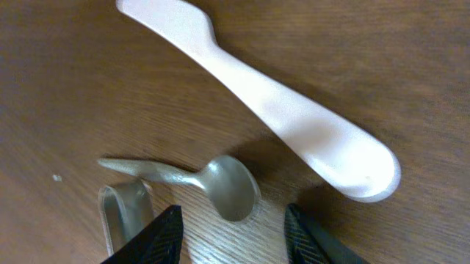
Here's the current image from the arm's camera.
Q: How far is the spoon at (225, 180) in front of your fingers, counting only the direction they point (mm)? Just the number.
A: 25
